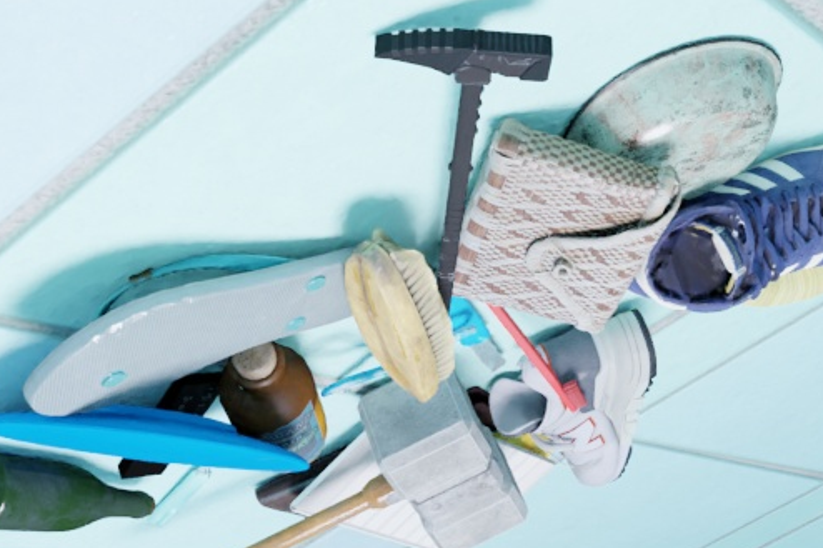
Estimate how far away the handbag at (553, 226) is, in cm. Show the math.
Edges: (469, 198), (649, 258)
Real size parallel to the image plane ~ 12.5 cm
Size in pixels = sqrt((649 - 469)**2 + (258 - 198)**2) = 190 px
Focal length ~ 1530 px
Depth = focal length * real size / size in pixels = 1530 * 12.5 / 190 = 100.7 cm
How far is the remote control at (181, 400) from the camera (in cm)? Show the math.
Edges: (208, 370), (129, 479)
Real size parallel to the image plane ~ 10.2 cm
Size in pixels = sqrt((208 - 129)**2 + (479 - 370)**2) = 135 px
Depth = focal length * real size / size in pixels = 1530 * 10.2 / 135 = 115.6 cm
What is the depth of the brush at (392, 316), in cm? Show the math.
Edges: (364, 241), (435, 394)
Real size parallel to the image plane ~ 11.4 cm
Size in pixels = sqrt((435 - 364)**2 + (394 - 241)**2) = 169 px
Depth = focal length * real size / size in pixels = 1530 * 11.4 / 169 = 103.2 cm
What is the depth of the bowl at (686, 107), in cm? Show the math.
Edges: (572, 141), (775, 50)
Real size parallel to the image plane ~ 14.6 cm
Size in pixels = sqrt((775 - 572)**2 + (141 - 50)**2) = 222 px
Depth = focal length * real size / size in pixels = 1530 * 14.6 / 222 = 100.6 cm
